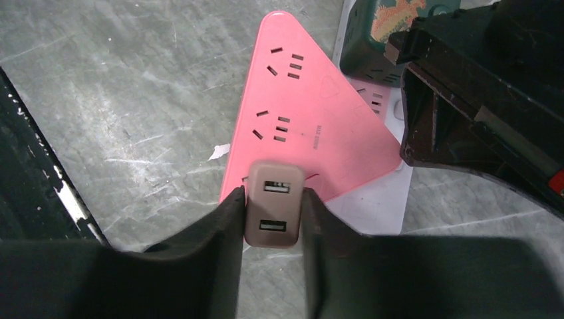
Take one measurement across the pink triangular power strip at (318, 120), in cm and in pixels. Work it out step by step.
True span ≈ 10.6 cm
Edges: (241, 103), (395, 138)
Span in pixels = √((395 − 241)² + (138 − 103)²) = 158 px
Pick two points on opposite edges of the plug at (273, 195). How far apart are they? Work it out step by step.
True span ≈ 3.9 cm
Edges: (268, 247), (277, 162)
Span in pixels = √((277 − 268)² + (247 − 162)²) = 85 px
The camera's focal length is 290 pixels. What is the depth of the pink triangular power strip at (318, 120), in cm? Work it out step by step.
Depth = focal length × true span ÷ span in pixels = 290 × 10.6 ÷ 158 = 19.5 cm
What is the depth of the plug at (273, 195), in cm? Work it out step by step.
Depth = focal length × true span ÷ span in pixels = 290 × 3.9 ÷ 85 = 13.3 cm
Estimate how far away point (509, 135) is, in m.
0.089
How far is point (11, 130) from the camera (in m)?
0.222
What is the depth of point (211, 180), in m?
0.241
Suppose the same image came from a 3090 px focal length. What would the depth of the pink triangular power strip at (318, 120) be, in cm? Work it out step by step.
Depth = focal length × true span ÷ span in pixels = 3090 × 10.6 ÷ 158 = 207.3 cm
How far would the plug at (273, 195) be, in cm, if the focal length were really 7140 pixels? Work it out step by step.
Depth = focal length × true span ÷ span in pixels = 7140 × 3.9 ÷ 85 = 327.6 cm
